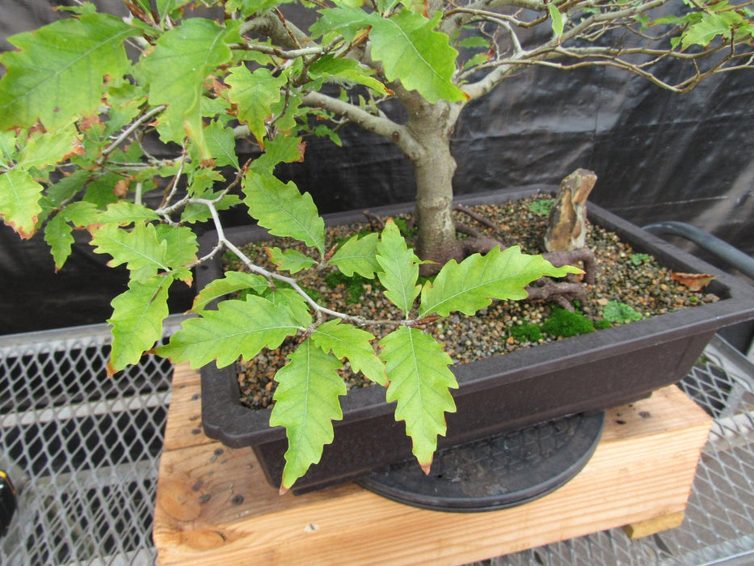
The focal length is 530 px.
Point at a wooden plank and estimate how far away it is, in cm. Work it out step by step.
Location: (654, 525)
Edges: (625, 533), (684, 517)
Size in the image = √((684 − 625)² + (533 − 517)²) = 61 px
Actual size ≈ 4.8 cm
Depth = focal length × actual size / size in the image = 530 × 4.8 / 61 = 41.7 cm
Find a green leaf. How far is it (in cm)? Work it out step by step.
Location: (485, 280)
Edges: (422, 297), (580, 270)
Size in the image = √((580 − 422)² + (297 − 270)²) = 160 px
Actual size ≈ 8.5 cm
Depth = focal length × actual size / size in the image = 530 × 8.5 / 160 = 28.2 cm
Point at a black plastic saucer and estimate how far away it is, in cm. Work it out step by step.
Location: (495, 467)
Edges: (360, 484), (597, 443)
Size in the image = √((597 − 360)² + (484 − 443)²) = 241 px
Actual size ≈ 17.4 cm
Depth = focal length × actual size / size in the image = 530 × 17.4 / 241 = 38.3 cm
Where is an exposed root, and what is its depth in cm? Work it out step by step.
Location: (558, 292)
Edges: (526, 289), (586, 295)
Size in the image = √((586 − 526)² + (295 − 289)²) = 60 px
Actual size ≈ 4.7 cm
Depth = focal length × actual size / size in the image = 530 × 4.7 / 60 = 41.5 cm
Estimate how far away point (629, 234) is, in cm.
48.9
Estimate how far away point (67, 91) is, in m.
0.199
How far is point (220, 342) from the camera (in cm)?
25.9
